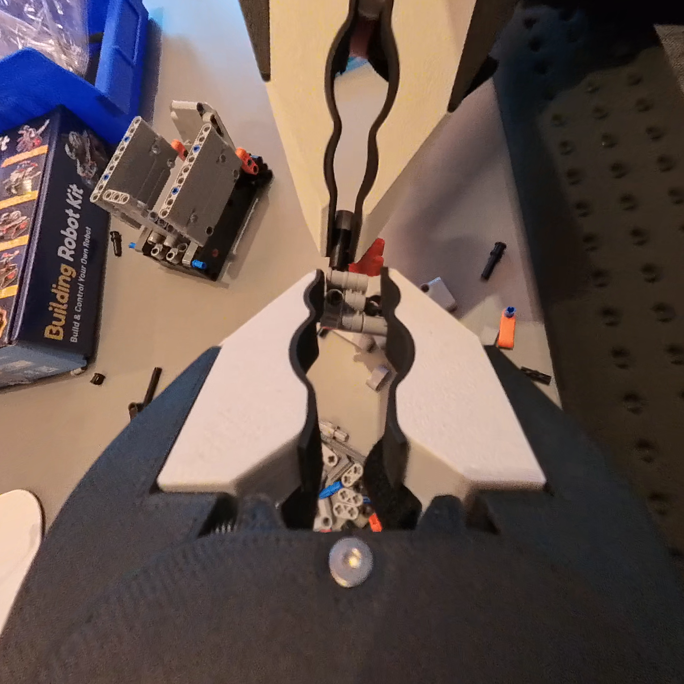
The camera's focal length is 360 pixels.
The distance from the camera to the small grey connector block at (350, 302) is 139mm.
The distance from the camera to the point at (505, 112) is 233mm.
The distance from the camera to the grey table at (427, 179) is 251mm.
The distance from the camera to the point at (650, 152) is 190mm.
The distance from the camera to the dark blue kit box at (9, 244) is 281mm.
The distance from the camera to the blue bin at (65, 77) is 286mm.
